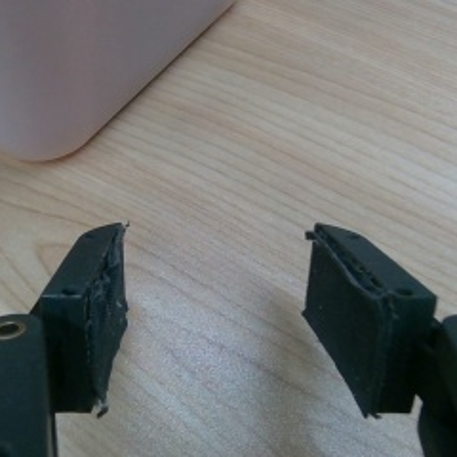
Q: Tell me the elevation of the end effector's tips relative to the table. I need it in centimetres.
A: 1.6 centimeters.
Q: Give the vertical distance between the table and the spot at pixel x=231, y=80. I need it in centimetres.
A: 0.0 centimeters.
